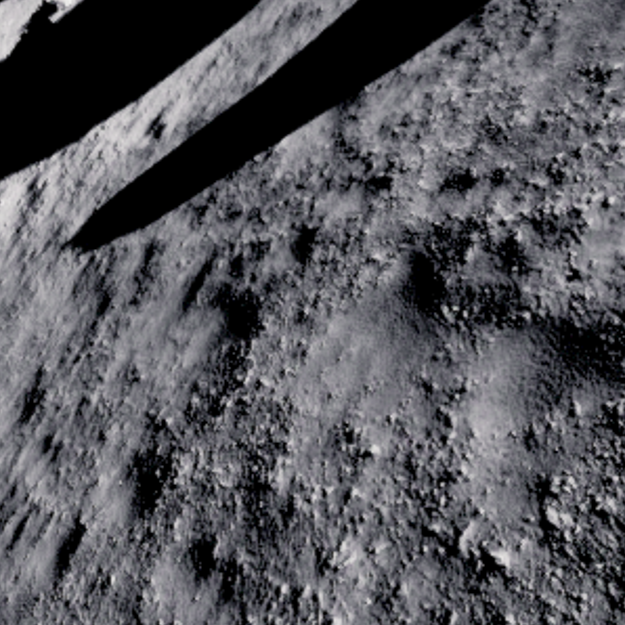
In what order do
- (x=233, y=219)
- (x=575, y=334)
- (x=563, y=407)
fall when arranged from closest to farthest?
(x=563, y=407), (x=575, y=334), (x=233, y=219)

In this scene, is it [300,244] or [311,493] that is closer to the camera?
[311,493]

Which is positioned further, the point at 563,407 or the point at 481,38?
the point at 481,38

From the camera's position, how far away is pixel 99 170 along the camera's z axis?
16.7 m

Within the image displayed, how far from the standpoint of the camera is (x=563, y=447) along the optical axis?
12.4ft

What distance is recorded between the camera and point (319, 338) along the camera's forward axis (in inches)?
242

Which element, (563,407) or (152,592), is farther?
(152,592)

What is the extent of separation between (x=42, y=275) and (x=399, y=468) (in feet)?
36.5

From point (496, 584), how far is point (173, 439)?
3.86 meters

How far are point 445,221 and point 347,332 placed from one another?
137 centimetres

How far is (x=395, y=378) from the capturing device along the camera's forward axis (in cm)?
509

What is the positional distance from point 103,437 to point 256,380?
2.32m

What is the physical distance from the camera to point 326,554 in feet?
14.0

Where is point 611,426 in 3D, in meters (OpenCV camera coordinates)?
(1.60, 0.63, 3.70)

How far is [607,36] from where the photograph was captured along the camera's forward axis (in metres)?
6.72

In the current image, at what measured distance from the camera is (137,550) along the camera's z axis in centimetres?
555

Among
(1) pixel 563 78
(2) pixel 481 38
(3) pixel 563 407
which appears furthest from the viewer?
(2) pixel 481 38

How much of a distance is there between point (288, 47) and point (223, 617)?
12.6 metres

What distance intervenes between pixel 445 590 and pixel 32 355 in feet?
30.0

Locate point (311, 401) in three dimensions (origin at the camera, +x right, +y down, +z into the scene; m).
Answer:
(-0.02, 0.75, 5.55)

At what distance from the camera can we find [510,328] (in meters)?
4.72

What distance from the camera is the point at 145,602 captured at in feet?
16.4

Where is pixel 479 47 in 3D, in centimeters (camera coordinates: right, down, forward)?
(200, -320, 857)
